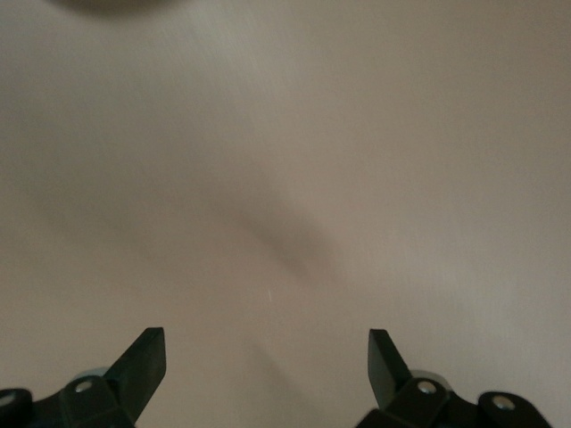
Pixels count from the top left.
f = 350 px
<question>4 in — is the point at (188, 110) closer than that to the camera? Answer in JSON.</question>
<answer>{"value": false}</answer>
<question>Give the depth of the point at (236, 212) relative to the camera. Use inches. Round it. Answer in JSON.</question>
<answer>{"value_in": 9}</answer>
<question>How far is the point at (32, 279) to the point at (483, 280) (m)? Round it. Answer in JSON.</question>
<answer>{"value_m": 0.31}</answer>
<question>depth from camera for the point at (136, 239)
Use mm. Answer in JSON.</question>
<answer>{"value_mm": 236}</answer>
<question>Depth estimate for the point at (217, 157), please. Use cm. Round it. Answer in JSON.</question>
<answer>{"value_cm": 23}</answer>
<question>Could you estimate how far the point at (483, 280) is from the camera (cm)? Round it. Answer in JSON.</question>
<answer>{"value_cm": 22}</answer>
